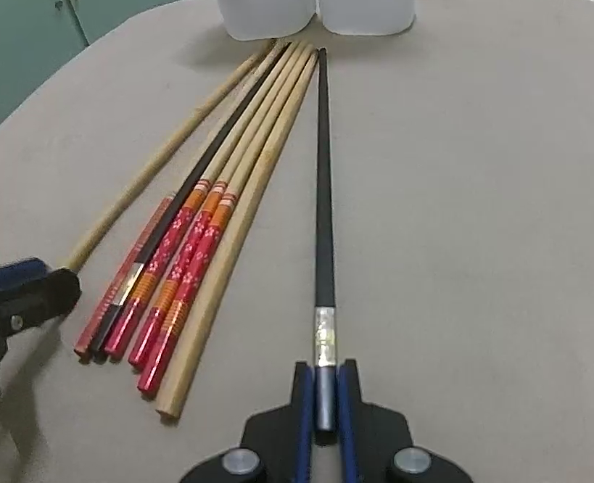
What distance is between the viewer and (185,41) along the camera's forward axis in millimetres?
347

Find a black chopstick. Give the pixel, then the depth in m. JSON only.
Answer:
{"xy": [323, 199], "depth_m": 0.174}

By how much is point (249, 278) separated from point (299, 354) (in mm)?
37

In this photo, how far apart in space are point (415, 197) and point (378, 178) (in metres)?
0.02

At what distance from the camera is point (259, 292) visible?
15.4 cm

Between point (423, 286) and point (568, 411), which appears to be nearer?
point (568, 411)

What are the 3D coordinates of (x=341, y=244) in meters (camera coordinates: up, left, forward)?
(-0.001, -0.016, 0.160)

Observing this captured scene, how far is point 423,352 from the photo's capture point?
12.6 cm

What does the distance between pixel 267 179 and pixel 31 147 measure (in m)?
0.21

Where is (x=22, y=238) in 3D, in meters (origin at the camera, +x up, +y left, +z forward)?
(0.004, 0.150, 0.209)

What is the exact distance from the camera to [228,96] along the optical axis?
25.7 centimetres

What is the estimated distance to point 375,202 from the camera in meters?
0.17

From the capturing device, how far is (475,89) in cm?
21.6

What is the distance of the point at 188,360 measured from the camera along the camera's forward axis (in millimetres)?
137

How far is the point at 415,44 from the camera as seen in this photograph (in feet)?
0.86

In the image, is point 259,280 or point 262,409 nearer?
point 262,409

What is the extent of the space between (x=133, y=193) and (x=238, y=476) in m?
0.17

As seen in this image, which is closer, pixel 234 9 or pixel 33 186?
pixel 33 186
